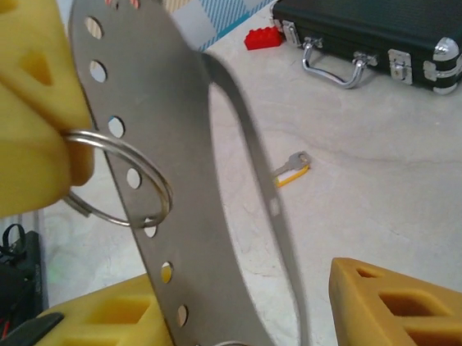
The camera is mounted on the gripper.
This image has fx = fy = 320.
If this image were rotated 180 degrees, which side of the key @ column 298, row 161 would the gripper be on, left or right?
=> right
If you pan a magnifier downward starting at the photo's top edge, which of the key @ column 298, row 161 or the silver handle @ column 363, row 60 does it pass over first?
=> the silver handle
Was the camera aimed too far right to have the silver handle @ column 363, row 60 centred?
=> no
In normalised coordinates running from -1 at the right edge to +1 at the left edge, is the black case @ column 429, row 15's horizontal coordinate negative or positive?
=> negative
